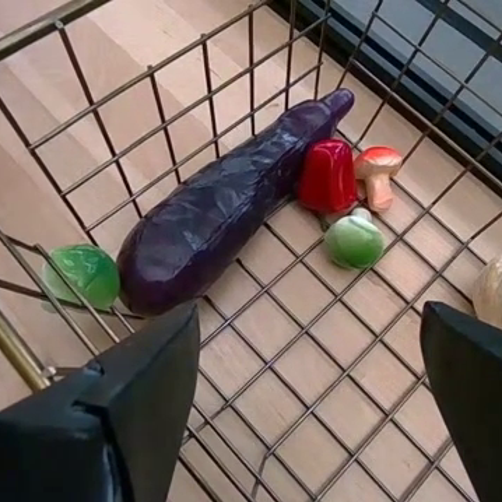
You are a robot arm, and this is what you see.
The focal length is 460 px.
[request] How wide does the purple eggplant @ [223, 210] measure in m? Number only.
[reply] 0.039
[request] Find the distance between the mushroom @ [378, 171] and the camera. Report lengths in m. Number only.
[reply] 0.257
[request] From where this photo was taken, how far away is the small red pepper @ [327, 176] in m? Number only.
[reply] 0.241
